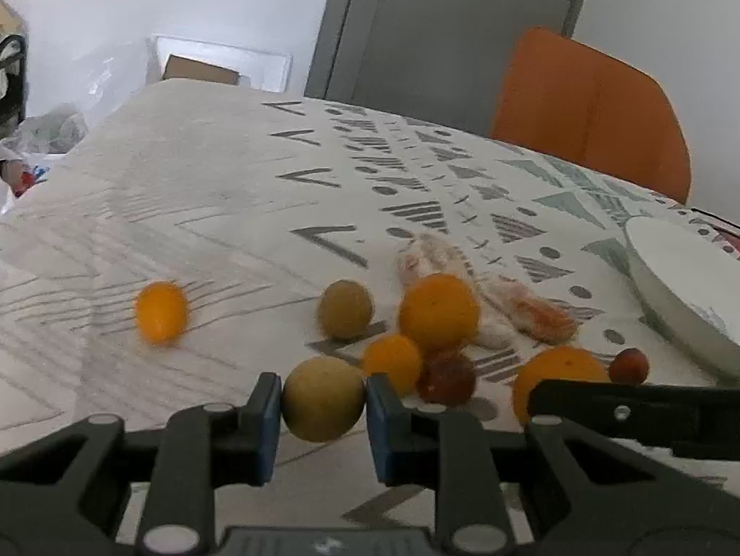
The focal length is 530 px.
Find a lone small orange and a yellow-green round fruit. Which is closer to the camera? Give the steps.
Lone small orange: pixel (160, 311), depth ≈ 20.2 cm
Yellow-green round fruit: pixel (323, 399), depth ≈ 13.4 cm
Compare the depths: 13.4 < 20.2
Closer: yellow-green round fruit
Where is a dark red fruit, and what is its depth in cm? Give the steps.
Position in the image: (447, 377)
Edge pixels: (420, 379), (477, 379)
Apparent span = 477 - 420 = 57 px
True span ≈ 2.4 cm
Distance = focal length * true span / apparent span = 530 * 2.4 / 57 = 22.3 cm
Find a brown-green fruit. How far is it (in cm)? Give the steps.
Position in the image: (347, 310)
Edge pixels: (345, 279), (345, 344)
Apparent span = 344 - 279 = 65 px
True span ≈ 2.9 cm
Distance = focal length * true span / apparent span = 530 * 2.9 / 65 = 23.6 cm
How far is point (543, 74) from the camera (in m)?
0.800
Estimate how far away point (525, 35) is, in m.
0.794
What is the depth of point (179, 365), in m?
0.198
